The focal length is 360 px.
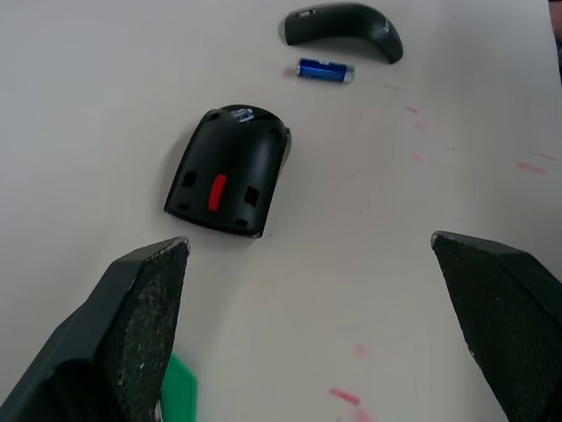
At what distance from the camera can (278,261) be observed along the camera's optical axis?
0.21 metres

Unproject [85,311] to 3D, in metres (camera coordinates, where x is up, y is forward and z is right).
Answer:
(-0.017, 0.061, -0.034)

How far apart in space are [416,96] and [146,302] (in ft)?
1.00

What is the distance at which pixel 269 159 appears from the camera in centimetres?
22.1

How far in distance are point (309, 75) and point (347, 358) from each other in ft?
0.74

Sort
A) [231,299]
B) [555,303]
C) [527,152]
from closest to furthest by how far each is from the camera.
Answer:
1. [555,303]
2. [231,299]
3. [527,152]

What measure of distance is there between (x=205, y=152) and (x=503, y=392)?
187 mm

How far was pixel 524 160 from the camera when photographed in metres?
0.28

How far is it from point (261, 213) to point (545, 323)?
6.24 inches

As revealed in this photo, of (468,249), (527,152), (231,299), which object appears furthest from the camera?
(527,152)

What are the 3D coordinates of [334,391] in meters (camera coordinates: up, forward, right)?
(-0.087, 0.173, 0.026)

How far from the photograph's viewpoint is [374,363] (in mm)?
180

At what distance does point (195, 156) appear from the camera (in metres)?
0.22

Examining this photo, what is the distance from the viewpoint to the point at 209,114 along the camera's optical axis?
0.795ft

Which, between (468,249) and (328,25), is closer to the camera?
(468,249)

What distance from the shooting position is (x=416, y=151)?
272mm

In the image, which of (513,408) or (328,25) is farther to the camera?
(328,25)

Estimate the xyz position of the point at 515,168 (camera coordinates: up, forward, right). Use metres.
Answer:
(0.033, 0.276, 0.180)

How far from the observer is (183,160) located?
0.23m

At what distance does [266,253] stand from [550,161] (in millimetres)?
244

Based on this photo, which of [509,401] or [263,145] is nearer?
[509,401]

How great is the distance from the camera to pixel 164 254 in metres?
0.08
